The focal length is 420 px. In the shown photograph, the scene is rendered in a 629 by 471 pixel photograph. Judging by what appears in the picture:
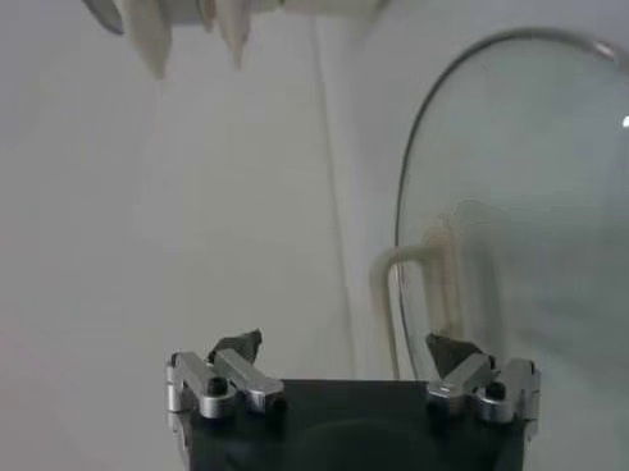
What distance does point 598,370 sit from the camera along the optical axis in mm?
183

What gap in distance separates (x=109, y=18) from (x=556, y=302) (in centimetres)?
32.8

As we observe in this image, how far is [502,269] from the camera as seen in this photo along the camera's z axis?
243 mm

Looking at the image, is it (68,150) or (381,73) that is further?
(68,150)

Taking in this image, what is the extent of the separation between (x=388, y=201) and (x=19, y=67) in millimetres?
554

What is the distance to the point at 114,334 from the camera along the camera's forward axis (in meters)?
0.613

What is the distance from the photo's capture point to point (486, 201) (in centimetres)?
25.1

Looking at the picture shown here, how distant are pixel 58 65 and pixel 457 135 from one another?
0.586 meters

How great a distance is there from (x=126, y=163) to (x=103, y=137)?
0.048m

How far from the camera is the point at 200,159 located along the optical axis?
2.051ft

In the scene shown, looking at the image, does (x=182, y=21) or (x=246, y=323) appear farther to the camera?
(x=246, y=323)

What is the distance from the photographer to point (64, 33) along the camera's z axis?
601mm

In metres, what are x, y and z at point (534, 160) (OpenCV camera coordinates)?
(0.110, -0.037, 0.206)

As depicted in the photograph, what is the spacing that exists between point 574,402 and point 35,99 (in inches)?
27.84

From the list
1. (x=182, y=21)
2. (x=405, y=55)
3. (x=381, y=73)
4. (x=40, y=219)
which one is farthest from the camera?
(x=40, y=219)

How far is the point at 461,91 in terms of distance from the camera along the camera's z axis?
261mm

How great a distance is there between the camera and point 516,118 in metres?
0.215

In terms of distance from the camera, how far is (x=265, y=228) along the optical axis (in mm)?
637

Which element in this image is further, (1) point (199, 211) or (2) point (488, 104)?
(1) point (199, 211)

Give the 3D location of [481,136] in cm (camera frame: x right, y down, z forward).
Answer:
(10.0, -5.9, 24.9)

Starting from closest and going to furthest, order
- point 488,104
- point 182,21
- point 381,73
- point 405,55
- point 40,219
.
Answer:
1. point 488,104
2. point 182,21
3. point 405,55
4. point 381,73
5. point 40,219

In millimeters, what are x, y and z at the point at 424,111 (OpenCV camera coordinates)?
(83, -92, 312)

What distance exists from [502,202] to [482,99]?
0.062m
